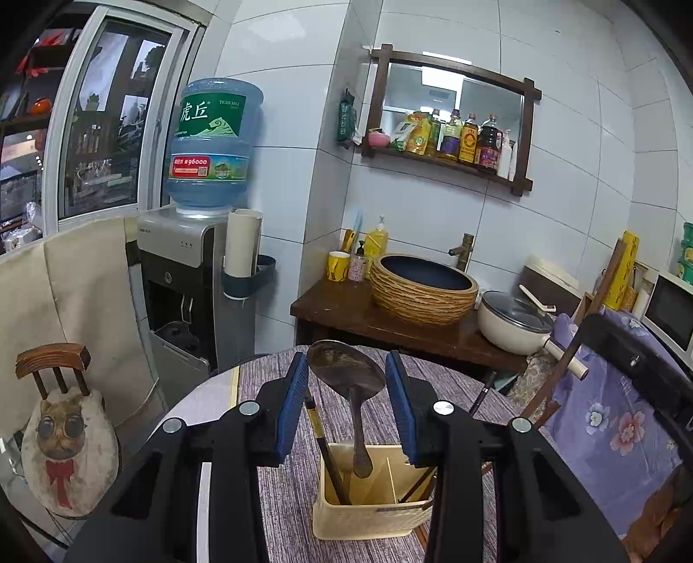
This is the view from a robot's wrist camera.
**the depth at pixel x=170, y=321? Answer in a sentence.**
The camera is 30.0in from pixel x=170, y=321.

**Please report the distance between the lens and pixel x=310, y=305. Answer in a sentence.**
It's about 32.8in away.

**the depth at pixel x=322, y=235? Answer in a sentence.**
That's 37.6in.

**I'm trying to tell which is farther from the camera, pixel x=523, y=484 or pixel x=134, y=390. Answer in a sentence.**
I'd go with pixel x=134, y=390.

**What's the camera's distance to pixel x=451, y=432? Answer in a sentence.**
The camera is 2.5in from pixel x=451, y=432.

